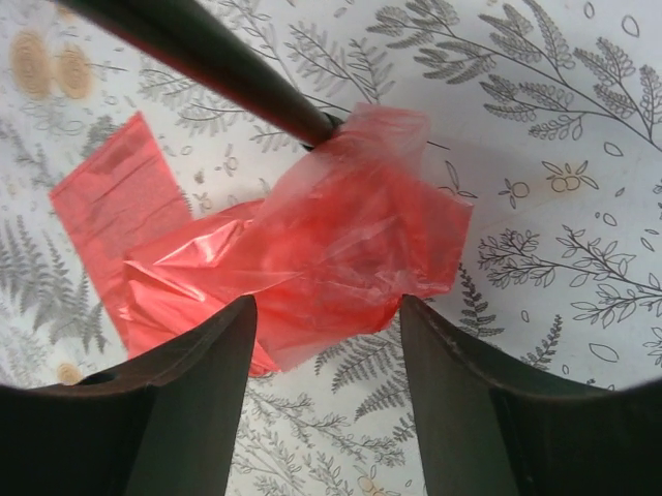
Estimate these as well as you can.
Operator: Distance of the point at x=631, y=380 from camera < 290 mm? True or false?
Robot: true
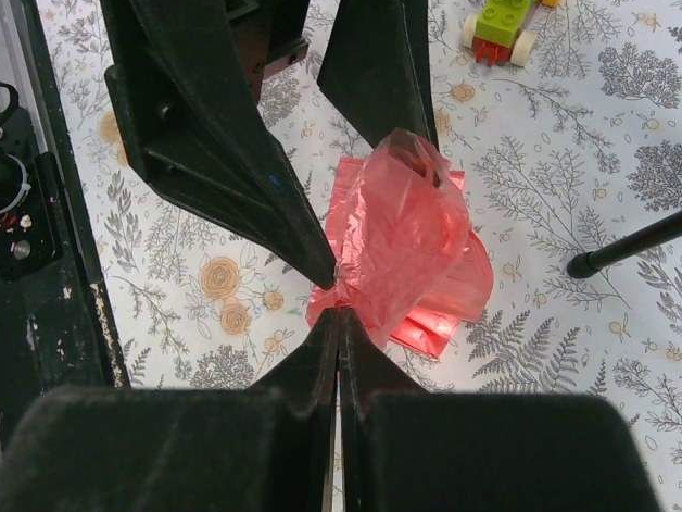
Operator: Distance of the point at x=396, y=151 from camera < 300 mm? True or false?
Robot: true
